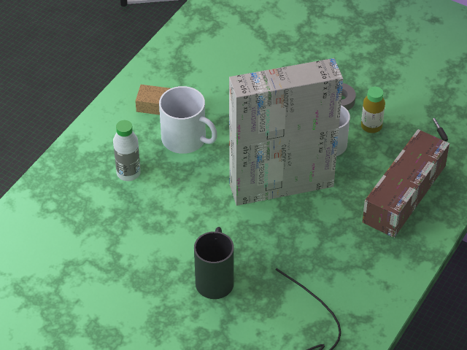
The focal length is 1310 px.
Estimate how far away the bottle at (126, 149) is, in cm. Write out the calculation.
Actual span ≈ 4.5 cm
Endpoints: (114, 151), (138, 149)
Apparent span = sqrt((138 - 114)^2 + (151 - 149)^2) = 24 px
Depth = focal length * actual span / apparent span = 1310 * 4.5 / 24 = 245.6 cm
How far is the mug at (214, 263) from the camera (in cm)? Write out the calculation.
Actual span ≈ 12.3 cm
Endpoints: (214, 231), (214, 298)
Apparent span = 298 - 231 = 67 px
Depth = focal length * actual span / apparent span = 1310 * 12.3 / 67 = 240.5 cm
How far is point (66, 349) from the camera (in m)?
2.266
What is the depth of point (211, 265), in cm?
225.8
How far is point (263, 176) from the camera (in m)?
2.427
